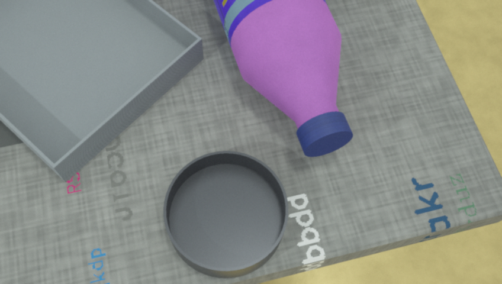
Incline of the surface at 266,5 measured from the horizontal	22°
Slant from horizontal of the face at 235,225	0°
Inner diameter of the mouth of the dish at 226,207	6.7 cm
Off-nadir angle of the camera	25°
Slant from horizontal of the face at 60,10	0°
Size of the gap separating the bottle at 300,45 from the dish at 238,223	2.0 cm
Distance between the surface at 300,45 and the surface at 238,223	10.9 cm
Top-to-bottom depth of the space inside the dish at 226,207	1.6 cm
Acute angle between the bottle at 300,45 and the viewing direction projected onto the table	23°
